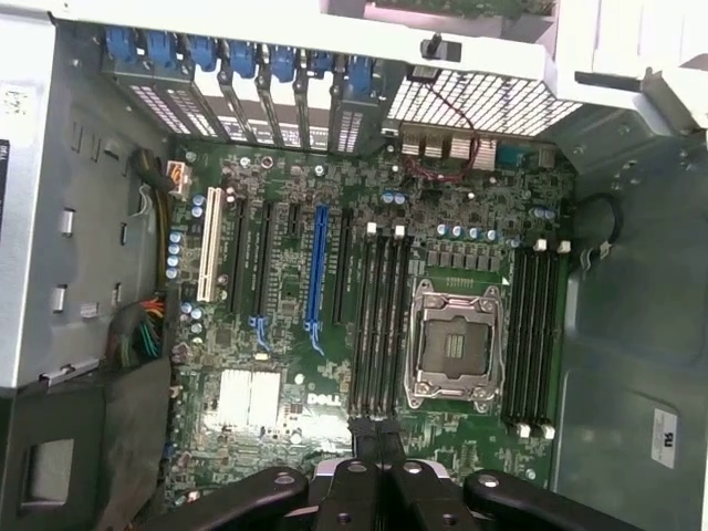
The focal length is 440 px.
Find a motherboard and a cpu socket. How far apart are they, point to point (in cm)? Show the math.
Motherboard: pixel (350, 288), depth ≈ 34.5 cm
Cpu socket: pixel (454, 360), depth ≈ 34.8 cm
Difference in the image plane ≈ 10.1 cm
Depth difference = 34.8 - 34.5 = 0.3 cm
Straight-line distance = √(difference in the image plane² + depth difference²) = √(10.1² + 0.3²) = 10.1 cm
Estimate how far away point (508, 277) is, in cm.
35.6
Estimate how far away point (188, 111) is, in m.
0.278
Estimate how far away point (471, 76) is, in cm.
22.1
